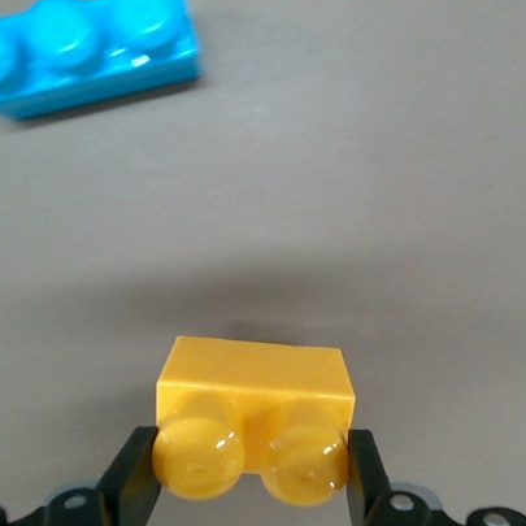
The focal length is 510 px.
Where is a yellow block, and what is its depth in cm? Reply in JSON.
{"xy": [250, 407], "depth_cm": 15.7}
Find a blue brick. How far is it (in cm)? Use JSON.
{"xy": [70, 52], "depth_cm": 18.9}
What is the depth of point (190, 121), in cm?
24.8
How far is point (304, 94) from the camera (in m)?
0.253
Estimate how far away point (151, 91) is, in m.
0.243
